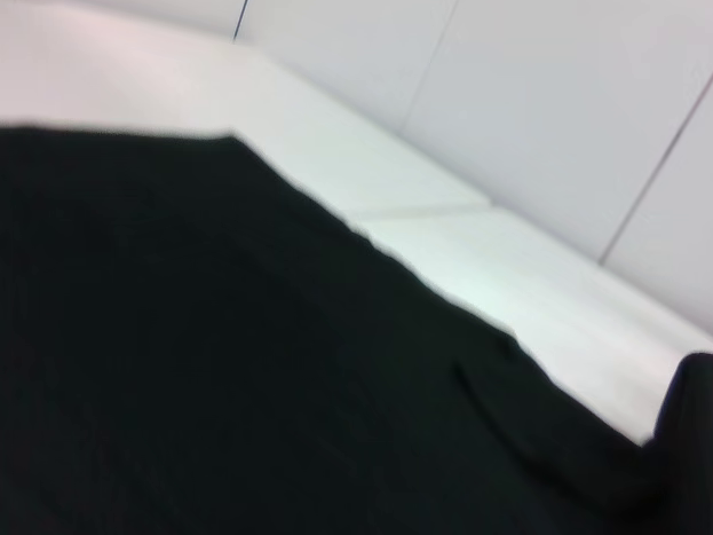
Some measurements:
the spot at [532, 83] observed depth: 99.4 centimeters
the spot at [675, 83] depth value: 89.0 centimeters
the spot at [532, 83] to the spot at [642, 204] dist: 22.8 centimeters
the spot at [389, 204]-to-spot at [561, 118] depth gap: 15.2 centimeters
